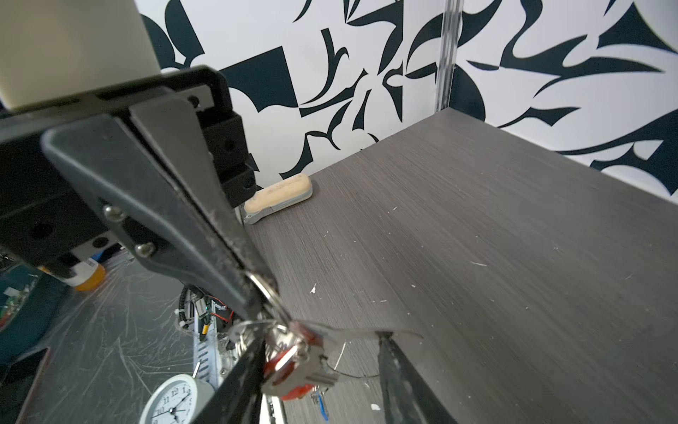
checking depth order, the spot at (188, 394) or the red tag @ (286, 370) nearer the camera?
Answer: red tag @ (286, 370)
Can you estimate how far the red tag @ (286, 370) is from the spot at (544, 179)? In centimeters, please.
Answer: 64.4
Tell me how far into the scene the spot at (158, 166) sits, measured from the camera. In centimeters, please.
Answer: 7.8
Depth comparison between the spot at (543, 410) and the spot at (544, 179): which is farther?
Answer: spot at (544, 179)
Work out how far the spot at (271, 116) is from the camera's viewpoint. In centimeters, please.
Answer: 63.0
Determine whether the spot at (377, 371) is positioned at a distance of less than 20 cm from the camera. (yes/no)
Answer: No
